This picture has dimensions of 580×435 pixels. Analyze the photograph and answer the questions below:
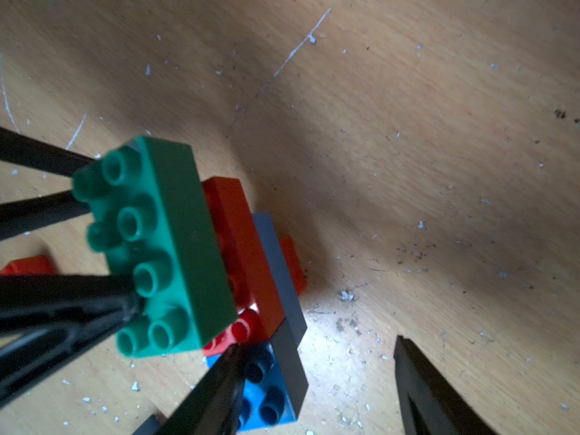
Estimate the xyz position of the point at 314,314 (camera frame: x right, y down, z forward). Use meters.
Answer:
(0.016, 0.055, 0.147)

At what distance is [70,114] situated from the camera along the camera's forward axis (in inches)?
7.70

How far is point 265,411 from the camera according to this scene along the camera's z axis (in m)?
0.09

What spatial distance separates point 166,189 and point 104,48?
173 mm

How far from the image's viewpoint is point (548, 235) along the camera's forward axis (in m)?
0.11

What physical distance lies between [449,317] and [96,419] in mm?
276

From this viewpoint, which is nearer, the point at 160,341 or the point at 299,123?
the point at 160,341

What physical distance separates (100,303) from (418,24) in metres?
0.17

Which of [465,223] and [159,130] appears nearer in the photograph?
[465,223]

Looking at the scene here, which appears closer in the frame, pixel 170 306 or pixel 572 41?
pixel 170 306

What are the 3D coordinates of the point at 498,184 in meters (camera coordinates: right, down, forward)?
(0.104, -0.015, 0.112)

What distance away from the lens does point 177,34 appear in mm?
162

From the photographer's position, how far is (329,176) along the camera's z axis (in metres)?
0.14

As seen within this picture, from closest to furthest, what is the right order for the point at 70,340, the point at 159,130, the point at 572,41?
the point at 70,340 < the point at 572,41 < the point at 159,130

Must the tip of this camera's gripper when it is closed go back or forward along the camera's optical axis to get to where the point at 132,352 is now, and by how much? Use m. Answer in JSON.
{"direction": "back", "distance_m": 0.017}

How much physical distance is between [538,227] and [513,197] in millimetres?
18

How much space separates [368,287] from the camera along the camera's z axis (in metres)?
0.14

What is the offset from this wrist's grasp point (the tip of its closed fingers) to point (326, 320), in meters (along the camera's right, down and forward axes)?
(0.013, 0.007, 0.050)

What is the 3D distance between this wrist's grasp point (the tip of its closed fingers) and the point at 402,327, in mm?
65

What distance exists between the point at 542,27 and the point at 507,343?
0.14 metres

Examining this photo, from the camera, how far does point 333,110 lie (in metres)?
0.14

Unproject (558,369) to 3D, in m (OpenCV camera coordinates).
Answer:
(0.134, 0.071, 0.109)

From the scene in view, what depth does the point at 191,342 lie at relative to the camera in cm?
7.3

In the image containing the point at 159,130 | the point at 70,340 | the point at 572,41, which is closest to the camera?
the point at 70,340

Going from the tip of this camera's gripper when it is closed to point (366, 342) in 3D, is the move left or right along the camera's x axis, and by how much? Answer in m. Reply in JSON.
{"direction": "right", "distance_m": 0.035}

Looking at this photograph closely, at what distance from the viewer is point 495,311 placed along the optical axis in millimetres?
116

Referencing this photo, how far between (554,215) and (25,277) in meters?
0.20
